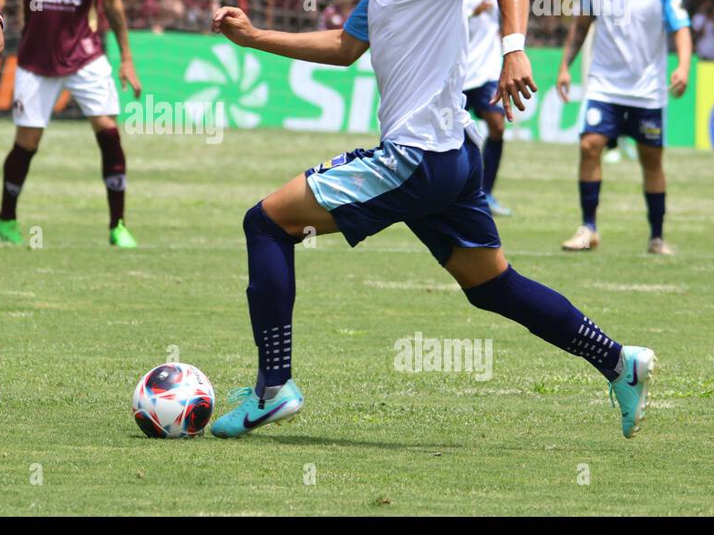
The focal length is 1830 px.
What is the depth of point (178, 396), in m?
6.703
